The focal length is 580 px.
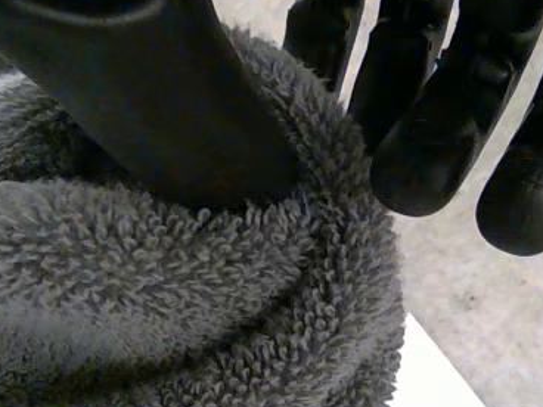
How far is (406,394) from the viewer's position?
619mm

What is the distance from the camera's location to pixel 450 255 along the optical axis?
71.9 centimetres

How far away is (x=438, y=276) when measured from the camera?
2.384ft

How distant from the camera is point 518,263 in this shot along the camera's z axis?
670 millimetres

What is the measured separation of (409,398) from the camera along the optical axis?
2.012 feet

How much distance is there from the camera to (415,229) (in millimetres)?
748

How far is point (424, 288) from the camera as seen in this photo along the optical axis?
0.738m

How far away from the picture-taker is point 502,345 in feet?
2.220

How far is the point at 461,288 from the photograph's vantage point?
0.709 meters
